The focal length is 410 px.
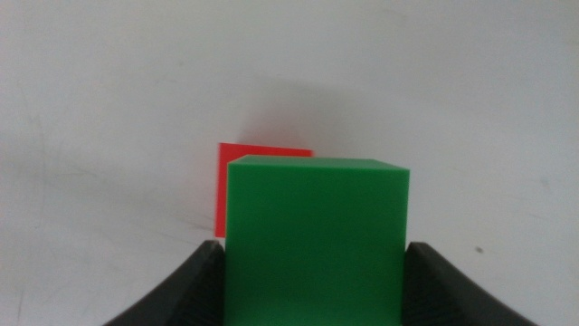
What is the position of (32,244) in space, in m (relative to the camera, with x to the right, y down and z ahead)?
(-0.171, 0.054, 0.273)

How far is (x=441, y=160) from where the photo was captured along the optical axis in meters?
0.265

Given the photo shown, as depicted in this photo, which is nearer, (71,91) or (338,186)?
(338,186)

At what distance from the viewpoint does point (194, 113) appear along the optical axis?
26.7 centimetres

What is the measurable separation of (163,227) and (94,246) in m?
0.047

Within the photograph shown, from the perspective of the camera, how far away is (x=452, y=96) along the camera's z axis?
264 mm

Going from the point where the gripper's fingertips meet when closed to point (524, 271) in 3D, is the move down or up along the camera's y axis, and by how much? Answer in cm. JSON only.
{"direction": "down", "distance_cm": 3.8}

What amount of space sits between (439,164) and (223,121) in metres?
0.143

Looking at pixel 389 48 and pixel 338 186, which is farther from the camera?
pixel 389 48

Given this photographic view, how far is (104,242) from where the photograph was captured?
0.271 metres

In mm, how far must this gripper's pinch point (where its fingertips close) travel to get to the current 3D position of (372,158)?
158

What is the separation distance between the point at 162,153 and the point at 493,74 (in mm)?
219

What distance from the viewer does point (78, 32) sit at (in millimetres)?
267

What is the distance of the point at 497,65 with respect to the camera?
26.3 cm

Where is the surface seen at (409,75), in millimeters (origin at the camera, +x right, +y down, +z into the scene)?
(77, -56, 264)

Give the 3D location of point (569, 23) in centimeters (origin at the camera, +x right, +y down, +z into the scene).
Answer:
(17.9, -8.9, 26.1)

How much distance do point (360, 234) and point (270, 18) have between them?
190 millimetres

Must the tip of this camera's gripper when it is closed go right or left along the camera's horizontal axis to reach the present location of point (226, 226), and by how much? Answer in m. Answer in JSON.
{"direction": "left", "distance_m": 0.024}

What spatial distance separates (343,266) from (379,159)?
0.522ft

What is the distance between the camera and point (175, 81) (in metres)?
0.267

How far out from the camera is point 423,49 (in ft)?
0.864

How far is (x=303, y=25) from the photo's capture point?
10.39 inches

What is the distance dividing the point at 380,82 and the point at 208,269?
19.9 centimetres

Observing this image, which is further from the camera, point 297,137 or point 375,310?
point 297,137

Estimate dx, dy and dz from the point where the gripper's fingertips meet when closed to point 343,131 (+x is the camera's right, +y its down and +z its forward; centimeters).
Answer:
(2.8, -5.1, 14.7)
